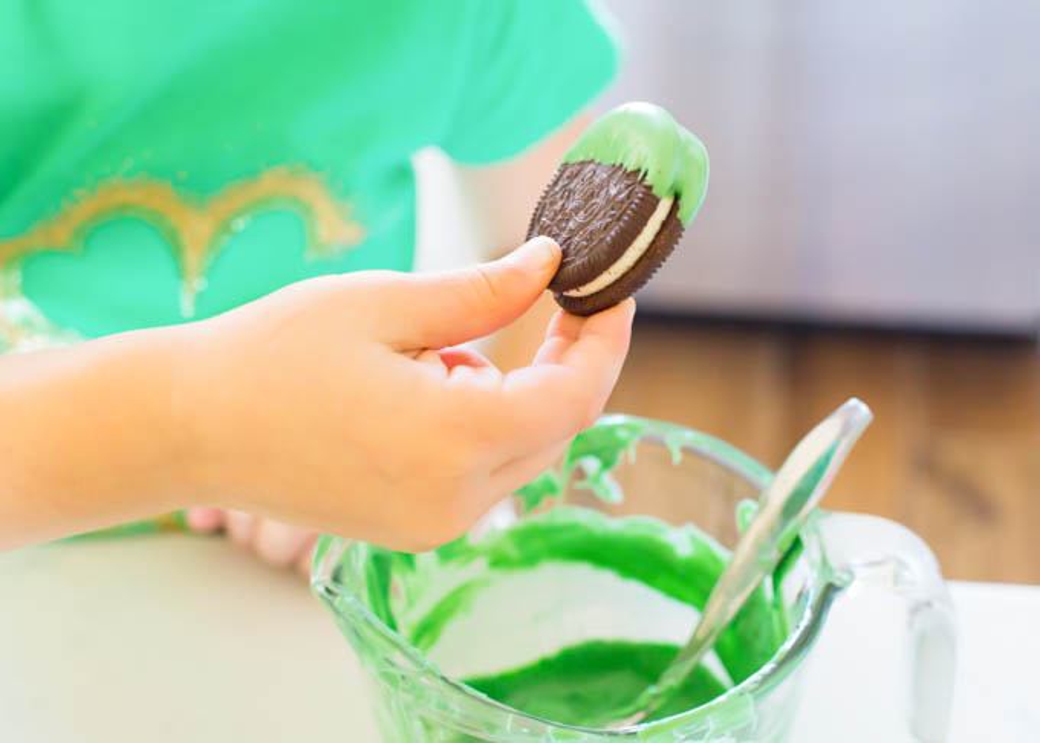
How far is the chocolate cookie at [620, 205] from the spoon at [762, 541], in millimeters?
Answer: Straight line: 88 mm.
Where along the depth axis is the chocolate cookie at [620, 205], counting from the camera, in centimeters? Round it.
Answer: It's about 35 cm away.
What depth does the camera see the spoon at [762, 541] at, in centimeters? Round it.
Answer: 38 cm, roughly.
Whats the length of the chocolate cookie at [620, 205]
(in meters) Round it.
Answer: close to 0.05 m
